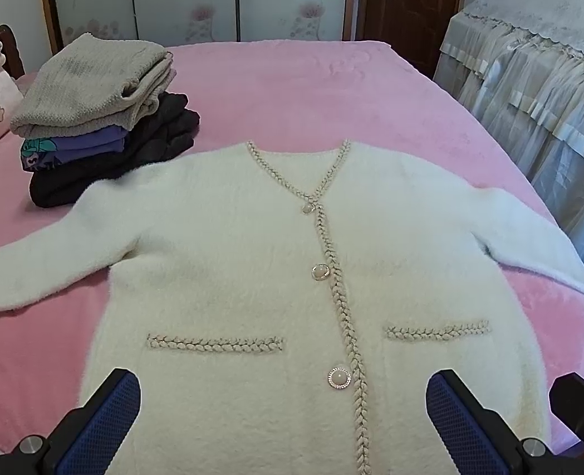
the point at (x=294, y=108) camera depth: 811 mm.
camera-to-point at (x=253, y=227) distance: 477 mm.
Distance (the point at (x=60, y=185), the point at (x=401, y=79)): 1042 mm.
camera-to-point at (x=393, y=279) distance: 420 mm.
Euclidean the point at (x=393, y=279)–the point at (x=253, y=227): 203 mm.
